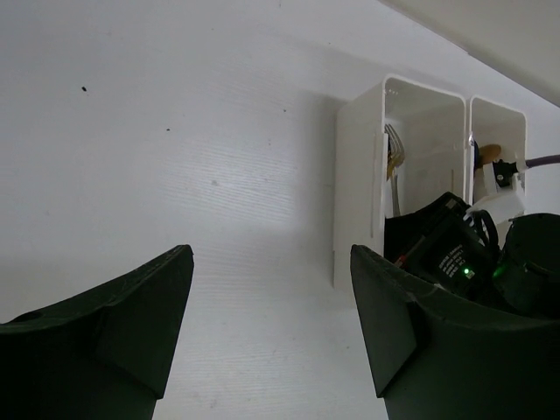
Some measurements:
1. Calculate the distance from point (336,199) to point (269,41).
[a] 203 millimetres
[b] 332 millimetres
a
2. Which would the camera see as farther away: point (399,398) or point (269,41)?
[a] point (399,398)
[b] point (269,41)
b
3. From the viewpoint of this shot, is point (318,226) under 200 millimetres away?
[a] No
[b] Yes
a
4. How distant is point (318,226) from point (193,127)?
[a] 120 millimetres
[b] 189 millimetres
b
